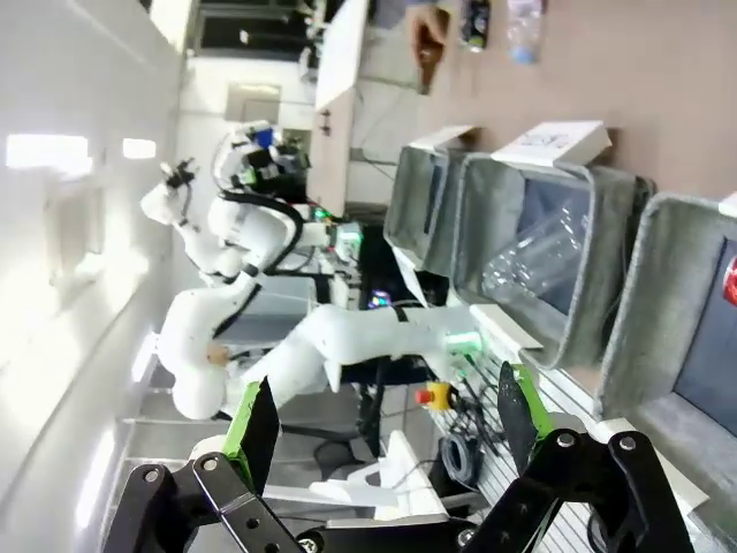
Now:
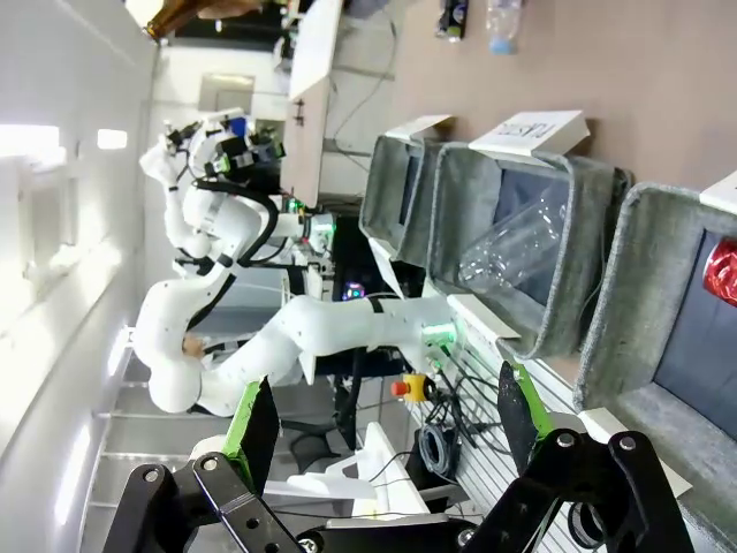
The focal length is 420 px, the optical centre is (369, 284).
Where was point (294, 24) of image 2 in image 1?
[319, 34]
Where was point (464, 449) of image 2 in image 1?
[487, 458]
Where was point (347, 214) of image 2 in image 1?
[373, 224]
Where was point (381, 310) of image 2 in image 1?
[406, 319]
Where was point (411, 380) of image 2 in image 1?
[435, 388]
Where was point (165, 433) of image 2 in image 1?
[189, 439]
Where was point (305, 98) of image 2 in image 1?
[331, 108]
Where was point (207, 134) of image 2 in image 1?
[233, 146]
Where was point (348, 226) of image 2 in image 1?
[374, 235]
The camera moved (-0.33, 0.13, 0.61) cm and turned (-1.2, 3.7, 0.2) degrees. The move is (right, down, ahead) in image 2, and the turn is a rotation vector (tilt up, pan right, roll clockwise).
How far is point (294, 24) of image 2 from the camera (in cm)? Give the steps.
Match in image 1: (319, 34)
Lens distortion: too large to triangulate
Depth ~ 441.6 cm
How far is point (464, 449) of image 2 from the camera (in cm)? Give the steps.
Match in image 1: (487, 458)
Lens distortion: too large to triangulate
Depth ~ 93.6 cm
